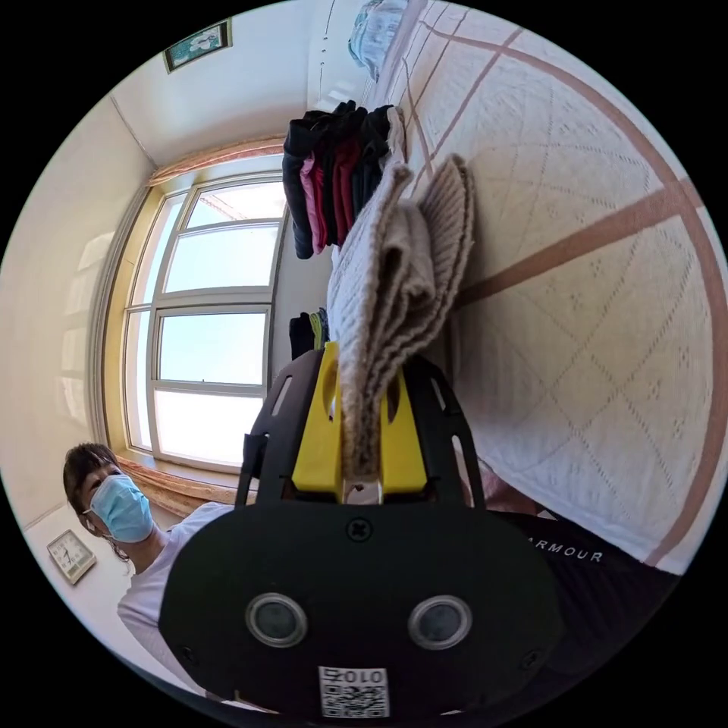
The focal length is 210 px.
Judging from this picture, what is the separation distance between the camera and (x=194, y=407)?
1.506 m

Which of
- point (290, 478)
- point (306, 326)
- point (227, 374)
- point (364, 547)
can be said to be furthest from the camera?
point (227, 374)

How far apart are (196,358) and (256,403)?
699mm

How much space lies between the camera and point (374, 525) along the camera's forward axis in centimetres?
4.6

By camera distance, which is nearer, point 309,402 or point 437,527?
point 437,527

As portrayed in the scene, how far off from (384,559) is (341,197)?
602 millimetres

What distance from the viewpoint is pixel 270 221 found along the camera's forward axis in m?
1.600

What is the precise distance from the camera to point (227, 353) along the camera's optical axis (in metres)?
1.571

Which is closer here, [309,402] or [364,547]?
[364,547]

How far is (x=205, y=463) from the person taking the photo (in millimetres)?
1399

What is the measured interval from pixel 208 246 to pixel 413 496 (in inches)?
97.40

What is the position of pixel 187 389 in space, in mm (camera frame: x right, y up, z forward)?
(-1553, -159, 1486)

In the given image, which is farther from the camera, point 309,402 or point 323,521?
point 309,402

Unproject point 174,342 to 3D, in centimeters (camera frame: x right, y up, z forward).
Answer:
(-174.3, 26.4, 147.3)

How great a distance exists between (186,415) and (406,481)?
2.177m

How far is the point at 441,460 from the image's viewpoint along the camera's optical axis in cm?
6.6

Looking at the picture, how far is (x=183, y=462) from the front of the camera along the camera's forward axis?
1.372 m

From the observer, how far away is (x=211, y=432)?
1523 millimetres

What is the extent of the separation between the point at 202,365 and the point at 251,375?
492 mm

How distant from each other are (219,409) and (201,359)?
0.471 metres

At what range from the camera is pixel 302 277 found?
1604 mm

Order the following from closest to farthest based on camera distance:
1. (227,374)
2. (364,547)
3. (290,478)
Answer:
(364,547)
(290,478)
(227,374)

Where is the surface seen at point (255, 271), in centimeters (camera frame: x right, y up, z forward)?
(-94.9, 87.6, 160.4)
